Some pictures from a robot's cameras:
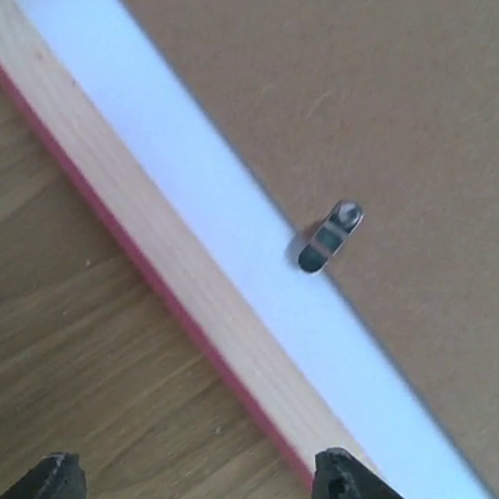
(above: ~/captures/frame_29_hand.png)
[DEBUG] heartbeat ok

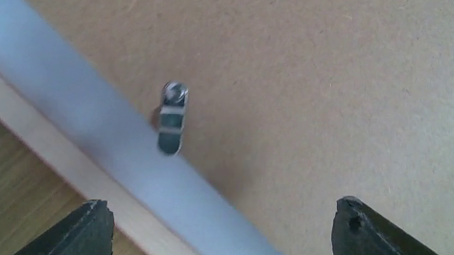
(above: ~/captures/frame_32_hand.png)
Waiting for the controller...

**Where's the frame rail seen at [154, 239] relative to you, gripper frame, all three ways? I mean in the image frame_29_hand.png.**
left: 11 mm, then up: 20 mm, then forward: 67 mm

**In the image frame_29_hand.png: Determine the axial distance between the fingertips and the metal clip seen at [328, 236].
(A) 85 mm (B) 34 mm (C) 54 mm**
(A)

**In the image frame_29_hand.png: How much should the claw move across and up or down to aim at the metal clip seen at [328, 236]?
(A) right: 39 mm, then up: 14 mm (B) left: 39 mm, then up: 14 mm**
(A)

